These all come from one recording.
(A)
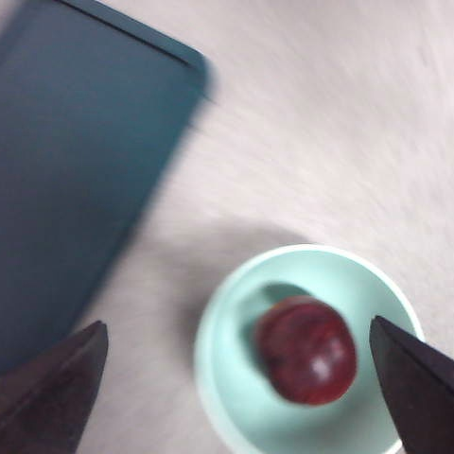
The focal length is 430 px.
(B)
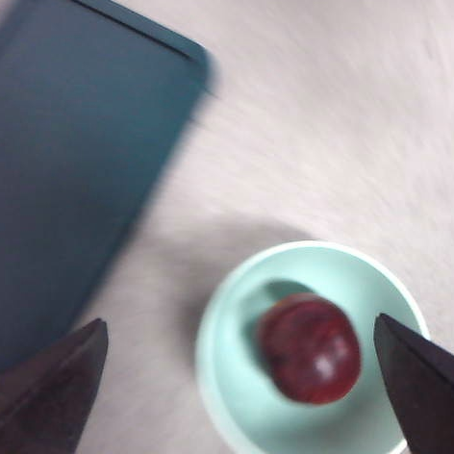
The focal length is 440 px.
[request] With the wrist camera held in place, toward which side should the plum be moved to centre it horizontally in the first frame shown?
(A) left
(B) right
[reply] A
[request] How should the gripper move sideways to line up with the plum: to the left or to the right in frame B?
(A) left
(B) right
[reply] B
